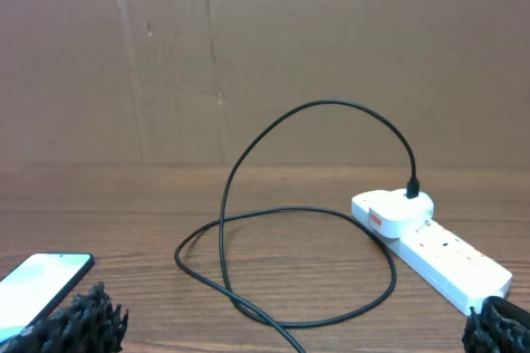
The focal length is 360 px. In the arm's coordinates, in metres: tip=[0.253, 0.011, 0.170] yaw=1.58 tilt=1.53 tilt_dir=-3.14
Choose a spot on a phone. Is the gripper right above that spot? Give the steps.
Phone: at (20, 301)
Going straight down, the gripper lands: below the image
Gap right in the image ≈ -0.274 m
Gap up in the image ≈ 0.185 m
Image right, in the arm's axes = (cos(yaw), sin(yaw)) = (cos(1.58), sin(1.58)) = (-0.009, 1.000)
Image up, in the arm's axes = (-sin(yaw), cos(yaw)) = (-1.000, -0.009)
Move = gap right × image right + gap up × image up = -0.274 × (-0.009, 1.000) + 0.185 × (-1.000, -0.009) = (-0.183, -0.276) m
Goal = tip + move = (0.253, 0.011) + (-0.183, -0.276) = (0.070, -0.265) m
Distance to move = √((-0.183)² + (-0.276)²) = 0.331 m
Lined up (within 0.02 m)? 0.331 ≥ 0.02, so no
